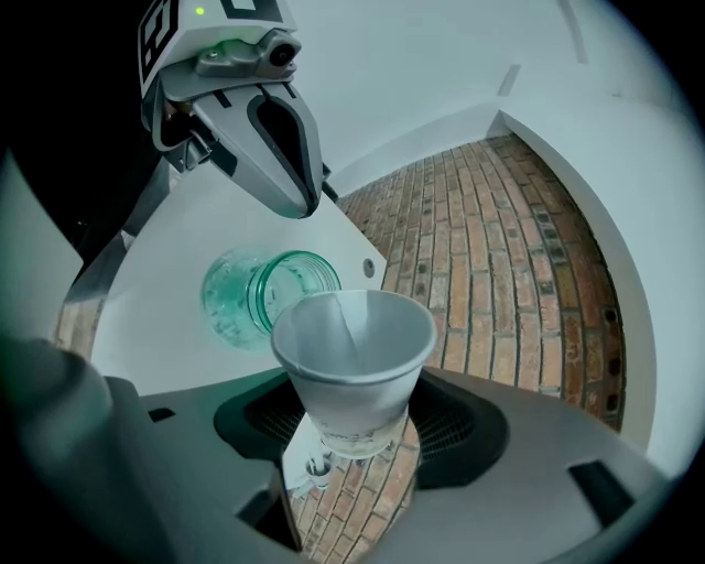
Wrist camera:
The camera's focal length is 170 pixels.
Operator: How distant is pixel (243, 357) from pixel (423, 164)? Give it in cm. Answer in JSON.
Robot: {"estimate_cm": 126.1}
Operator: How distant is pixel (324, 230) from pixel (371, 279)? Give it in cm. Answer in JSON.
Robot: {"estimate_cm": 23.5}
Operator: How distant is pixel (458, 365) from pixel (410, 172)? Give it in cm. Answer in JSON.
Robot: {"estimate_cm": 108.7}
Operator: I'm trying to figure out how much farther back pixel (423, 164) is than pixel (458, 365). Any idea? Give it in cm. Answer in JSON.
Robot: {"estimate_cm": 54.2}
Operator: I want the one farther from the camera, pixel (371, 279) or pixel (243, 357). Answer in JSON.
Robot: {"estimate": "pixel (371, 279)"}
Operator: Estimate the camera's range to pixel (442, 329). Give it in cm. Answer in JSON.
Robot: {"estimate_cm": 40.7}
